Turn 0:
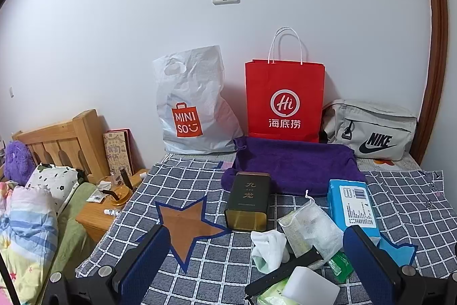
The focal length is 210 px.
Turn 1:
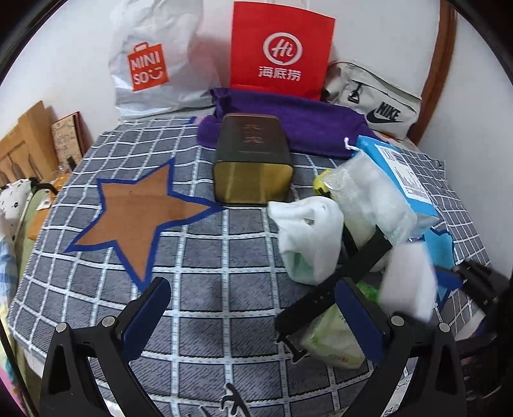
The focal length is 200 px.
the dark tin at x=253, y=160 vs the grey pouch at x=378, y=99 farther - The grey pouch
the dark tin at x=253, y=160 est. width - 7.4 centimetres
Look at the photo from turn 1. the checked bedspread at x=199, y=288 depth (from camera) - 15.9 centimetres
